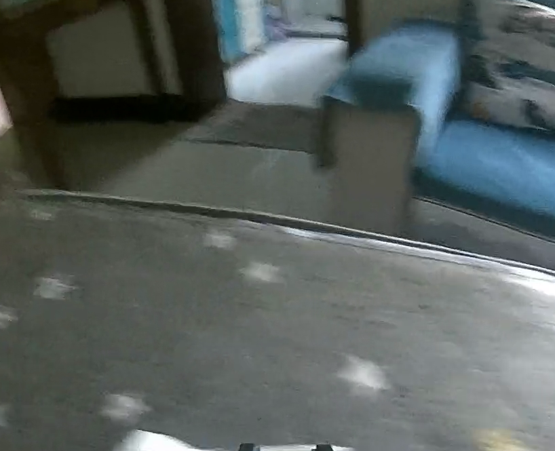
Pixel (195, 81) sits 2309 millimeters from the camera.
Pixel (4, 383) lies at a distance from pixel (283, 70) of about 2745 millimeters.
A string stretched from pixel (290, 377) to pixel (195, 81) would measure 2211 millimeters.
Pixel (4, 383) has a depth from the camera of 294 millimeters.
